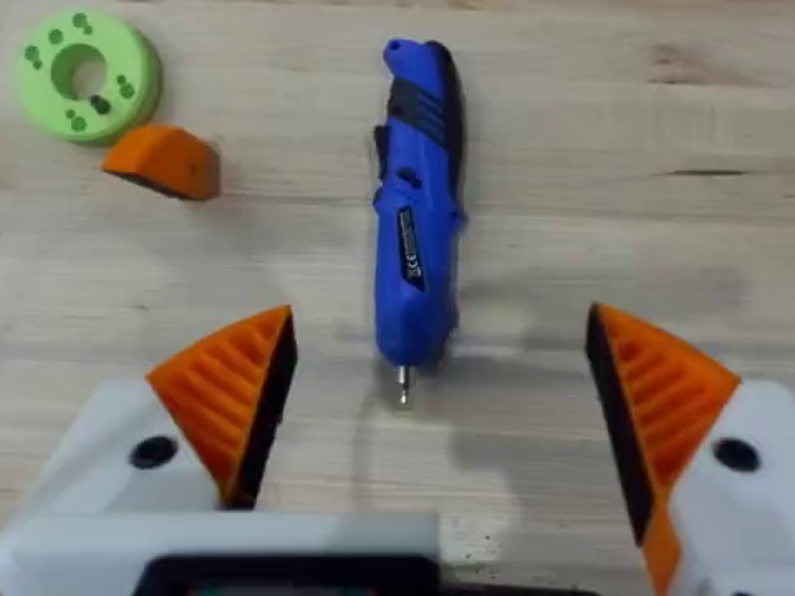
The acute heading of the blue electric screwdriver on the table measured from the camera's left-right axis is 90°.
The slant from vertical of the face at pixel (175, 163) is 5°.
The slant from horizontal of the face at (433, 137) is 13°.
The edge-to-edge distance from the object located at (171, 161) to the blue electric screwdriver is 4.3 inches.
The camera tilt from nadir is 6°.
